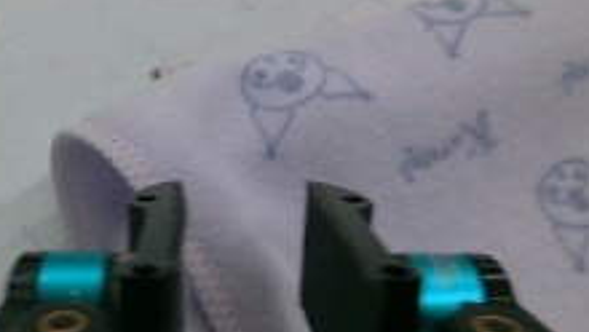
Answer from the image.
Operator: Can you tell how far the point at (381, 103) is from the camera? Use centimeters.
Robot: Somewhere near 16.2 cm.
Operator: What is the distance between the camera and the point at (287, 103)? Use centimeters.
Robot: The camera is 15.2 cm from the point at (287, 103).
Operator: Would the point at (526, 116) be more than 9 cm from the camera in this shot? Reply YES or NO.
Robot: YES
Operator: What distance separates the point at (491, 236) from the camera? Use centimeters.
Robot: I'd say 16.3 cm.
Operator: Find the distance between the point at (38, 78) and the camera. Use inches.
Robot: It's roughly 6.4 in from the lens.
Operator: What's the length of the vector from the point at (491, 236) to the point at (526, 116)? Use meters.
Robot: Around 0.040 m, point to point.
